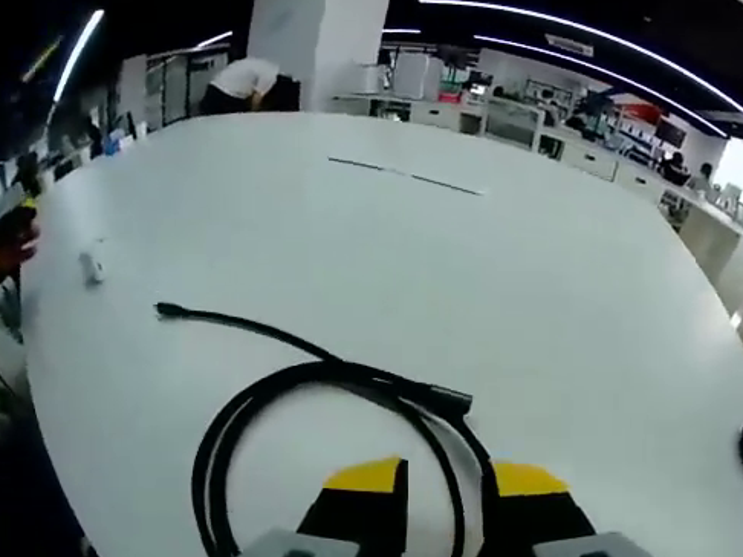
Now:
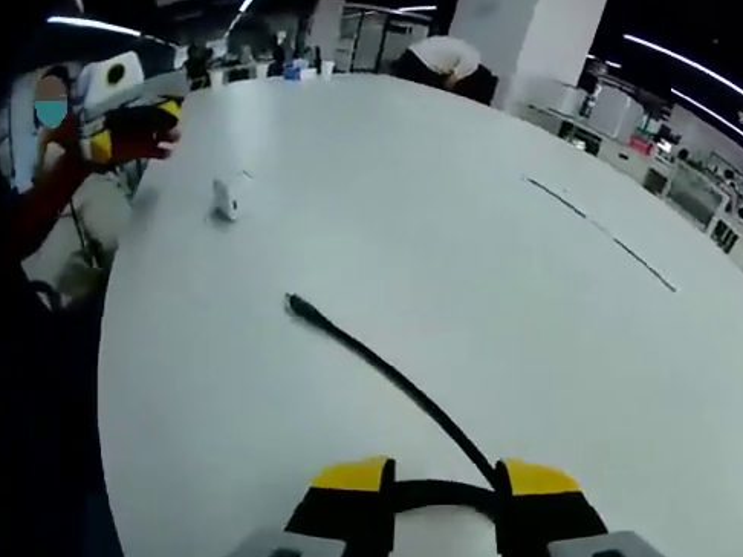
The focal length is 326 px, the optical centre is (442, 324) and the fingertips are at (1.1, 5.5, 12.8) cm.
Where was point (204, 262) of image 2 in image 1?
[93, 320]
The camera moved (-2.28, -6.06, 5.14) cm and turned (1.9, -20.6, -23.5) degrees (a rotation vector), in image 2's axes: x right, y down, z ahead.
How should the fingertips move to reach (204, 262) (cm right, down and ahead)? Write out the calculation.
In image 1: (93, 320)
Lens distortion: too large to triangulate
Estimated depth ≈ 20.6 cm
Right of the camera ≈ -19.2 cm
Down from the camera ≈ -5.0 cm
From the fingertips = (right, down, depth) − fingertips = (-19.2, -5.0, 20.6) − (1.1, 5.5, 12.8) = (-20.3, -10.5, 7.8) cm
Between the fingers? no
